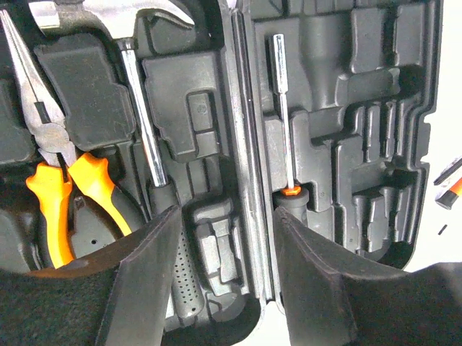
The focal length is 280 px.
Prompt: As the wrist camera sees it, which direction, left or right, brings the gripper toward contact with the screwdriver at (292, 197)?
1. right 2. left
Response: 1. right

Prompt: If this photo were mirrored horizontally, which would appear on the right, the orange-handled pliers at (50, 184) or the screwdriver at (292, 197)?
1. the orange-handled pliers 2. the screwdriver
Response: 1. the orange-handled pliers

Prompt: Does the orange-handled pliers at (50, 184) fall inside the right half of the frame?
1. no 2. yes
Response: 1. no

